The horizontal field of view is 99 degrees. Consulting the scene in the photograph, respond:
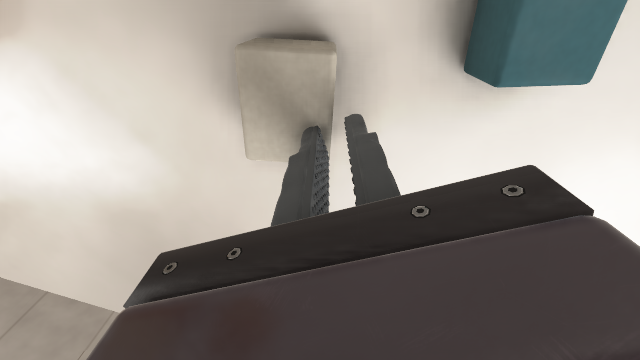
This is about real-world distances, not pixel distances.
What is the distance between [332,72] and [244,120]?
6.4cm

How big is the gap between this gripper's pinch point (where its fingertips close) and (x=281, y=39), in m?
0.079

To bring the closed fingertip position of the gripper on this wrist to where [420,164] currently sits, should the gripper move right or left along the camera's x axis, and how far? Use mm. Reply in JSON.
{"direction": "right", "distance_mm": 79}

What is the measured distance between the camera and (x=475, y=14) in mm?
182

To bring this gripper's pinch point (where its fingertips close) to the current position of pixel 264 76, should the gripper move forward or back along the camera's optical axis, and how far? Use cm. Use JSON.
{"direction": "back", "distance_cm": 1.9}

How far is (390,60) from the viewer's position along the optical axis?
7.98 inches

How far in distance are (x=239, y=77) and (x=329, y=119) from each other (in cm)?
6.0

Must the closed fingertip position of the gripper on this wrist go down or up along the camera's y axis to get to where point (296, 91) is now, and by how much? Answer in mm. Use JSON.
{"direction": "up", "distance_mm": 26}

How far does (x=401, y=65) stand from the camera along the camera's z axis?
20.4 centimetres

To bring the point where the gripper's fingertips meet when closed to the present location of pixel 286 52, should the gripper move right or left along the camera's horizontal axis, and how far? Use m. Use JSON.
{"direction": "left", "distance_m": 0.030}

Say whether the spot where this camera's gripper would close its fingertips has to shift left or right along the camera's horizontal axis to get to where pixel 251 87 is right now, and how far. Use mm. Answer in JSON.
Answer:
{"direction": "left", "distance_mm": 52}

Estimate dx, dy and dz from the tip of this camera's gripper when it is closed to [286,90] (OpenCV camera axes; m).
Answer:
(-0.031, -0.026, -0.015)

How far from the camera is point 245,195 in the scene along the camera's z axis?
0.273 m

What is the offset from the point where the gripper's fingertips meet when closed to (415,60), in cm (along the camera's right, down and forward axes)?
(5.9, -5.9, 1.9)

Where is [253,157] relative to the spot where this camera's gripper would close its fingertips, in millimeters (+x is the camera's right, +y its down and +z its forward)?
(-57, 12, 10)

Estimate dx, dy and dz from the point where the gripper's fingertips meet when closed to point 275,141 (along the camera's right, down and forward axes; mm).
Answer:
(-41, 2, 3)

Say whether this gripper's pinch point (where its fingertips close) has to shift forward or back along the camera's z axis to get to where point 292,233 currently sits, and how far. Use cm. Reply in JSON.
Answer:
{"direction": "back", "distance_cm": 10.8}

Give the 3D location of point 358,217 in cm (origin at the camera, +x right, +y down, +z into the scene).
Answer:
(1.0, 1.0, 7.3)

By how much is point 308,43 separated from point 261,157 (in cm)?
8.1

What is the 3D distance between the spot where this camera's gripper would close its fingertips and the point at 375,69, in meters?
0.066
